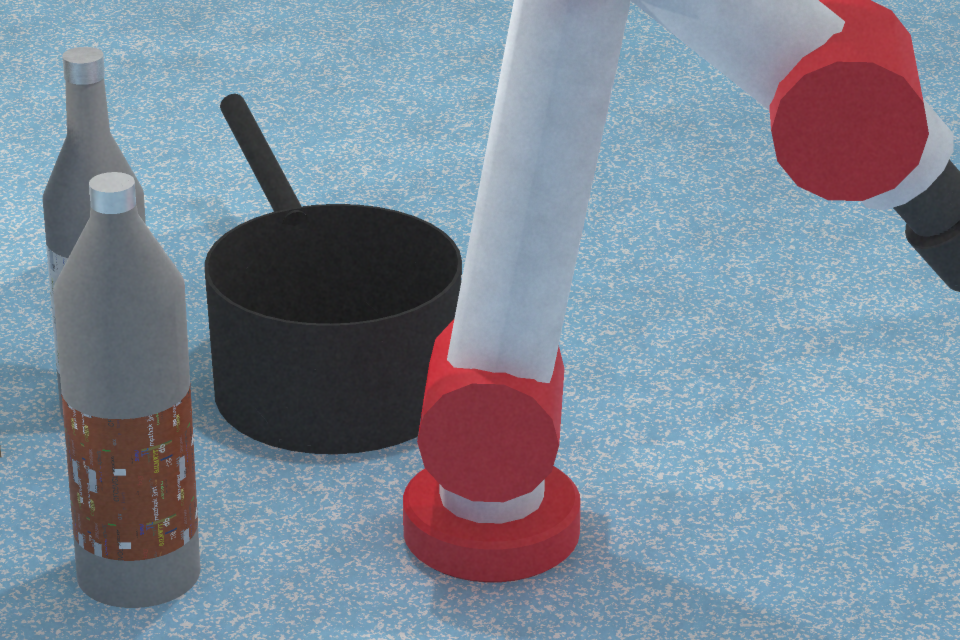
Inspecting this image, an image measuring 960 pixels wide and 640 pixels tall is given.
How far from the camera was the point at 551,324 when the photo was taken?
1.861 meters

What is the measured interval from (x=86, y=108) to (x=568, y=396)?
449 mm

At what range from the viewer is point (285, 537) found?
1.975 meters

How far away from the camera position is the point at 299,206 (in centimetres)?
218.8

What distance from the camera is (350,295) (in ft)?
7.298

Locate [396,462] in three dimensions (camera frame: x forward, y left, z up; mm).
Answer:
(2065, 64, -109)

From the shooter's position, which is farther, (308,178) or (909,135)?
(308,178)

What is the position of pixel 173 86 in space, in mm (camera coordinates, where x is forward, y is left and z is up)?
(2662, 301, 229)

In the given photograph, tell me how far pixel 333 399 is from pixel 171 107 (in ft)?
2.156

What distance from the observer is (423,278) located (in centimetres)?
218.5

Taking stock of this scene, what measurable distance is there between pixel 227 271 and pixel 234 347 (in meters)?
0.109

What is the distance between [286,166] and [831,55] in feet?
2.988

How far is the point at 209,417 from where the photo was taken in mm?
2121

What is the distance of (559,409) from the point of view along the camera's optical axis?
1.907 m

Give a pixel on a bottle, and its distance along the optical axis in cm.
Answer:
[127, 407], 181.8 cm

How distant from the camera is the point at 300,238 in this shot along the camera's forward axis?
2195 mm

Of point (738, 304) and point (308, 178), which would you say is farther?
point (308, 178)

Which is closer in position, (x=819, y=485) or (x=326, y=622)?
(x=326, y=622)
